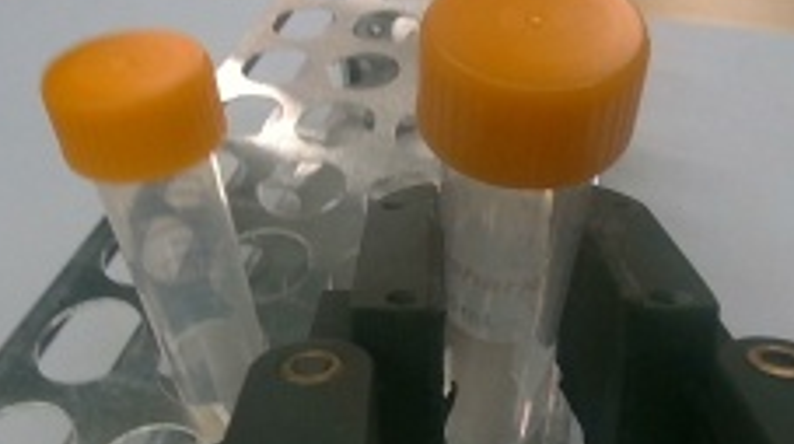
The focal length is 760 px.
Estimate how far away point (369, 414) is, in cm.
6.7
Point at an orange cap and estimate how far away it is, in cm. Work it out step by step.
Pixel: (131, 96)
Endpoints: (53, 126), (213, 88)
Span in the image = √((213 - 53)² + (126 - 88)²) = 164 px
Actual span ≈ 2.0 cm
Distance from the camera = focal length · actual span / span in the image = 760 · 2.0 / 164 = 9.3 cm
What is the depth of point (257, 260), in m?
0.15
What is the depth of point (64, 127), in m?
0.09
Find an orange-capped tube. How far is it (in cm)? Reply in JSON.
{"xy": [533, 33], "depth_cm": 6.0}
